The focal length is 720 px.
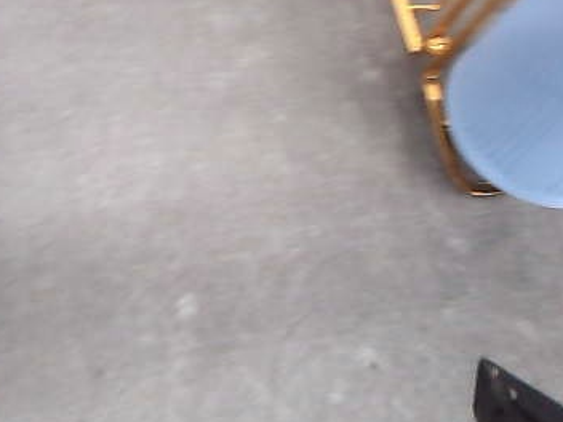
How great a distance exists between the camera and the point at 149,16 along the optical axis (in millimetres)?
335

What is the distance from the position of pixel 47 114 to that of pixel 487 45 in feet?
0.597

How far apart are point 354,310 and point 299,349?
0.097 ft

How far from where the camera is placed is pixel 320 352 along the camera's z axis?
0.980 feet

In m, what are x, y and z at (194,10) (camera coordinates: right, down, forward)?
(-0.041, -0.095, 0.341)

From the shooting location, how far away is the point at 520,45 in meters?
0.265

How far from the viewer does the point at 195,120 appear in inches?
12.67

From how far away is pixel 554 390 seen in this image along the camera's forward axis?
1.041 ft

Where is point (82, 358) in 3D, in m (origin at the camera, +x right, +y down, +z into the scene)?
(-0.077, 0.057, 0.275)

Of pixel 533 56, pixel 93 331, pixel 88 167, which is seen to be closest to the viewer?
pixel 533 56

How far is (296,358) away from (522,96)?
5.18 inches

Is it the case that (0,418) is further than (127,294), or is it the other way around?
(127,294)

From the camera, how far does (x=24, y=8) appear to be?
0.321 metres

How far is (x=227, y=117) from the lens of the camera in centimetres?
32.6

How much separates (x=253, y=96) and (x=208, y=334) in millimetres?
112

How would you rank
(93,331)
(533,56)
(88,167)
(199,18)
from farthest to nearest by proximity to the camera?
(199,18) → (88,167) → (93,331) → (533,56)

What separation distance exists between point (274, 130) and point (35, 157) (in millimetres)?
105

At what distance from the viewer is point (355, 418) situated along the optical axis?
29.3 centimetres

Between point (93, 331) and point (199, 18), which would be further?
point (199, 18)

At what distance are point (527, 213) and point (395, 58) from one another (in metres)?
0.096

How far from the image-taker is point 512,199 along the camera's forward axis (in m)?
0.346

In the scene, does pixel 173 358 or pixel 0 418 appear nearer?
pixel 0 418

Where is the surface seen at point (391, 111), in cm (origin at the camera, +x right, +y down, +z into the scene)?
(5.1, -4.7, 34.7)
